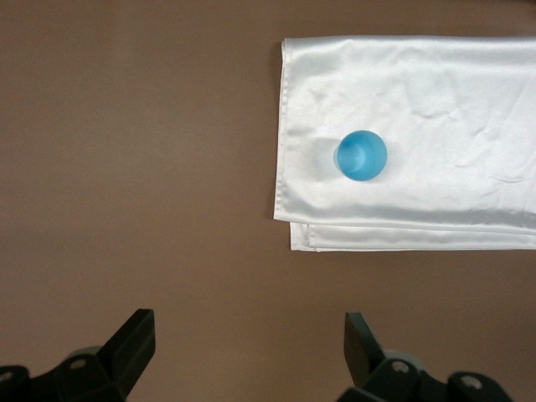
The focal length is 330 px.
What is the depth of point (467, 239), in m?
0.565
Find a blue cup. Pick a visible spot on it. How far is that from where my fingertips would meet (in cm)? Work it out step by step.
Where the fingertips would meet: pixel (250, 327), depth ≈ 16.4 cm
Blue cup: pixel (362, 152), depth ≈ 47.0 cm
Forward = object depth − fingertip depth = 47.0 − 16.4 = 30.6 cm
Right of the fingertips ≈ 14.3 cm
Down from the fingertips ≈ -13.7 cm
Total distance = √(forward² + right² + down²) = √(30.6² + 14.3² + (-13.7)²) = 36.4 cm
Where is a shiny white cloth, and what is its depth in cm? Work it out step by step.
Position in the image: (449, 102)
Opposite edges: (404, 37), (404, 249)
Apparent size = 249 − 37 = 212 px
Real size ≈ 35.6 cm
Depth = focal length × real size ÷ apparent size = 330 × 35.6 ÷ 212 = 55.4 cm
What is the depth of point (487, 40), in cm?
53.1
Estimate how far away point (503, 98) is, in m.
0.543
